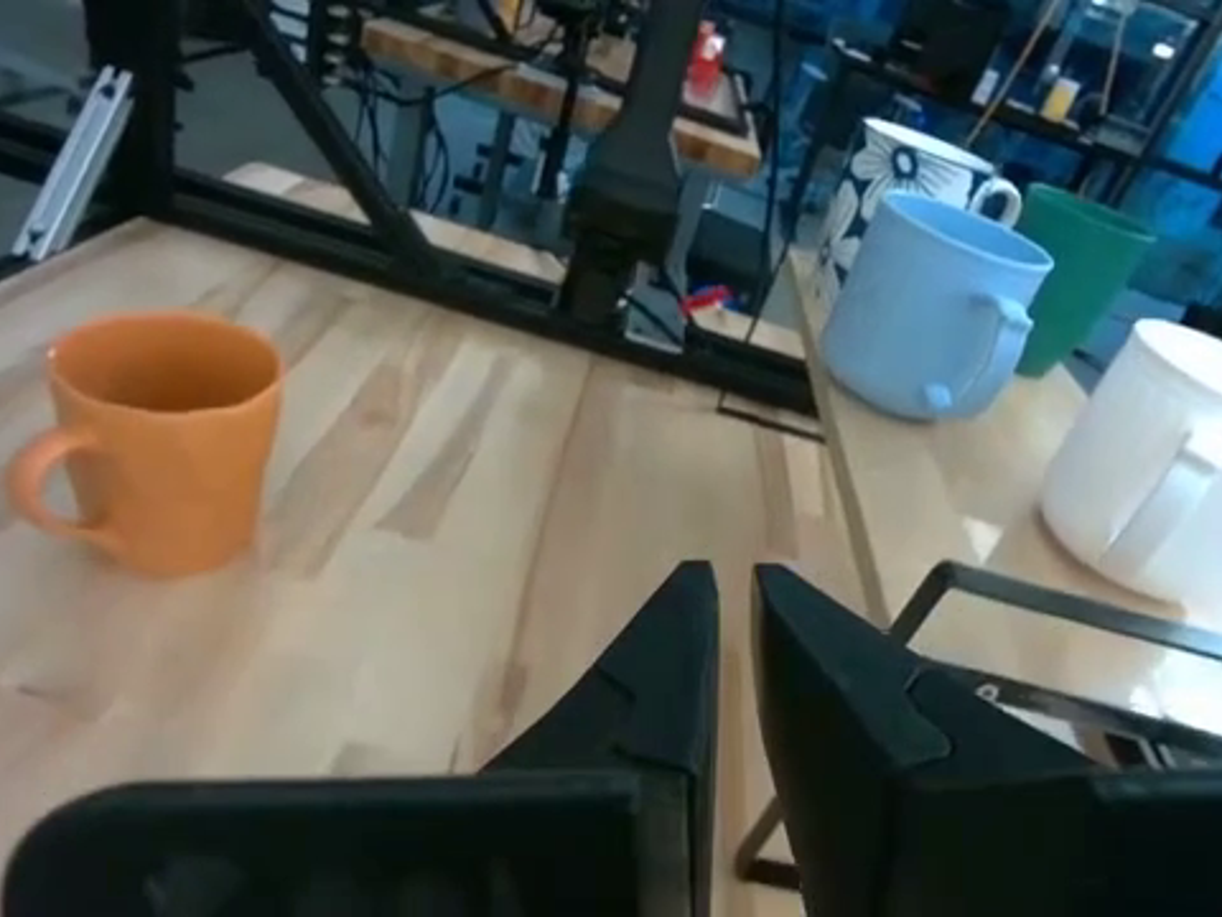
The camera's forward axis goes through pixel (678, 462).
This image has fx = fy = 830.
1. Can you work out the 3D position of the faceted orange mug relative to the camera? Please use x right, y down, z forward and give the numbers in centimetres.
[-23.5, -3.5, 37.9]
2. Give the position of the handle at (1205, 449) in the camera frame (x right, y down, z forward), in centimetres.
[18.3, -0.1, 28.1]
